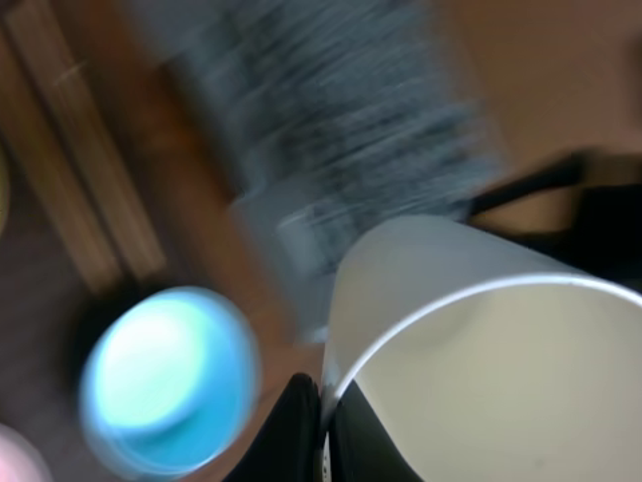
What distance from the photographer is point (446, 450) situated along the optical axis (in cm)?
12.2

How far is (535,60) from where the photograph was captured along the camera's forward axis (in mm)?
696

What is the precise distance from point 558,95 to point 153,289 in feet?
2.240

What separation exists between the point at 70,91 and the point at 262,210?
18.6 cm

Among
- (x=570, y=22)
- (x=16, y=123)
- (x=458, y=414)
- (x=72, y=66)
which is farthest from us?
(x=570, y=22)

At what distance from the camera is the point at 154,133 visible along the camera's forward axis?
40.8 centimetres

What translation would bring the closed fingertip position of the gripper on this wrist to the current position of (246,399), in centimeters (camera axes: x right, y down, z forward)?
(-5.7, 9.0, 24.3)

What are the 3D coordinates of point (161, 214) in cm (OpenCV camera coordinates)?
(-14.3, -2.3, 38.8)

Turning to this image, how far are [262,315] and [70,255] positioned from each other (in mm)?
190

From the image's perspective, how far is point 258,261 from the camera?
0.435 m

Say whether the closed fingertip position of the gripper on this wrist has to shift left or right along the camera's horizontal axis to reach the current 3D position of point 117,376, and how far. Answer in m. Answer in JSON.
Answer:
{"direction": "left", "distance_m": 0.148}

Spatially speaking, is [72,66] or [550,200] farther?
[72,66]

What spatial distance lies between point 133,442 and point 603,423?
309 millimetres

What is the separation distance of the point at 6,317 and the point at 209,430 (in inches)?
6.28

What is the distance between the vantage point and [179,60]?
39.6cm

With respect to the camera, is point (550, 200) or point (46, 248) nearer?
point (550, 200)

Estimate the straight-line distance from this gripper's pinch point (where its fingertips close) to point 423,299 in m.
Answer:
0.039

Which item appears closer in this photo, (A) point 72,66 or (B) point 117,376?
(B) point 117,376

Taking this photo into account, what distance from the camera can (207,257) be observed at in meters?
0.414

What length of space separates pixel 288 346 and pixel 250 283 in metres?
0.079

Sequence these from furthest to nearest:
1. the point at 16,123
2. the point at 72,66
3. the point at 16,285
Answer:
the point at 72,66
the point at 16,123
the point at 16,285

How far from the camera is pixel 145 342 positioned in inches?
13.22

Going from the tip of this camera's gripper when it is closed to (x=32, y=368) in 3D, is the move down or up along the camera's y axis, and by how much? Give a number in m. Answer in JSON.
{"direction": "down", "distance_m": 0.050}

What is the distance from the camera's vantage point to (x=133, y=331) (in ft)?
1.060

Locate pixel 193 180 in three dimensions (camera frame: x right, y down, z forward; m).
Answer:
(-0.126, -0.060, 0.427)

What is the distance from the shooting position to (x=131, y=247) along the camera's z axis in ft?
1.168

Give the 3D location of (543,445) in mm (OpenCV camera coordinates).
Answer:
(59, 54, 114)
